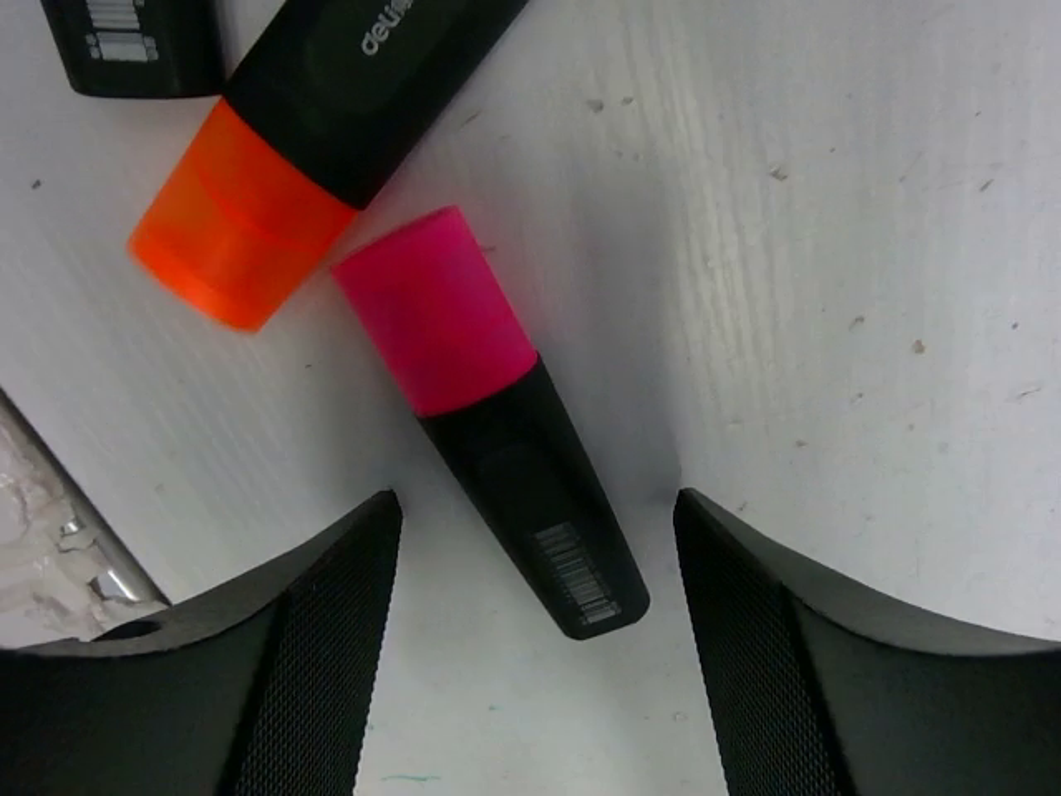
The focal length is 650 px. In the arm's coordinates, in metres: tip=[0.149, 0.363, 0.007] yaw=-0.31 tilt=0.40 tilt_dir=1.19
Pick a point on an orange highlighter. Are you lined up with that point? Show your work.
Orange highlighter: pixel (307, 158)
Going straight down, the gripper lands at: (537, 486)
Offset right in the image ≈ -0.036 m
Offset up in the image ≈ 0.073 m
Image right, in the arm's axes = (cos(yaw), sin(yaw)) = (cos(-0.31), sin(-0.31)) = (0.952, -0.305)
Image up, in the arm's axes = (-sin(yaw), cos(yaw)) = (0.305, 0.952)
Move = offset right * image right + offset up * image up = -0.036 * (0.952, -0.305) + 0.073 * (0.305, 0.952) = (-0.012, 0.080) m
New position = tip + move = (0.149, 0.363) + (-0.012, 0.080) = (0.137, 0.443) m
Length of the move = sqrt((-0.012)^2 + 0.080^2) = 0.081 m
Lined up (within 0.02 m)? 0.081 >= 0.02, so no
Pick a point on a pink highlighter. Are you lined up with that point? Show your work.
Pink highlighter: pixel (493, 435)
Going straight down, the gripper lands at: (537, 486)
Offset right in the image ≈ -0.009 m
Offset up in the image ≈ 0.022 m
Image right, in the arm's axes = (cos(yaw), sin(yaw)) = (cos(-0.31), sin(-0.31)) = (0.952, -0.305)
Image up, in the arm's axes = (-sin(yaw), cos(yaw)) = (0.305, 0.952)
Move = offset right * image right + offset up * image up = -0.009 * (0.952, -0.305) + 0.022 * (0.305, 0.952) = (-0.002, 0.024) m
New position = tip + move = (0.149, 0.363) + (-0.002, 0.024) = (0.147, 0.387) m
Length of the move = sqrt((-0.002)^2 + 0.024^2) = 0.024 m
Lined up (within 0.02 m)? 0.024 >= 0.02, so no
